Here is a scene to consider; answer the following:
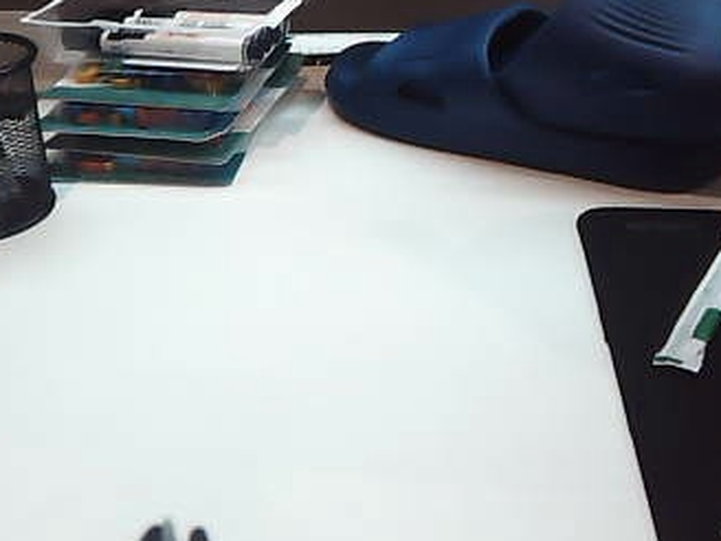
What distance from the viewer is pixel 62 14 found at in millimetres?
644

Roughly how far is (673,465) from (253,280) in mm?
217

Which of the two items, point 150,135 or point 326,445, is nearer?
point 326,445

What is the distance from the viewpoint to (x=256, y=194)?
592mm

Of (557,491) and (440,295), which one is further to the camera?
(440,295)

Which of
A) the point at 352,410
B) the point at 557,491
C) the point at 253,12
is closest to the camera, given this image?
the point at 557,491

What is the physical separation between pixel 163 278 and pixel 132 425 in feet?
0.38

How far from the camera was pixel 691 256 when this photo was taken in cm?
51.6

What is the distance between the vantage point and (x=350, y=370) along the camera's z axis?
44.7cm

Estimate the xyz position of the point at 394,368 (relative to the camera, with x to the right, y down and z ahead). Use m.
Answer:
(0.015, 0.042, 0.448)

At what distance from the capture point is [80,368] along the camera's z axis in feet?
1.48

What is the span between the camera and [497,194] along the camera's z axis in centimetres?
58.4

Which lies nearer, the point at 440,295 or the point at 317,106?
the point at 440,295

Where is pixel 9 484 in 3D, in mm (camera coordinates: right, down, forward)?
(-136, 83, 390)

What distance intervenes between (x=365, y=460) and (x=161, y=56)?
0.33 m

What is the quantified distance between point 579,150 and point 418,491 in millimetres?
276

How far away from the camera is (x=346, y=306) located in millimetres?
489

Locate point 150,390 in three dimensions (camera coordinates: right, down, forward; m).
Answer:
(-0.092, 0.052, 0.438)

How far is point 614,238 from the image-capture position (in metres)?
0.53

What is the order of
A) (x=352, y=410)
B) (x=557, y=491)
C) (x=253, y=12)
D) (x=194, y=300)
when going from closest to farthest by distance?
1. (x=557, y=491)
2. (x=352, y=410)
3. (x=194, y=300)
4. (x=253, y=12)

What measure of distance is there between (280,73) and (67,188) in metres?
0.18

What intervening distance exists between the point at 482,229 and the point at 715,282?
0.399 ft

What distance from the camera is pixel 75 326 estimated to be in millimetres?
480
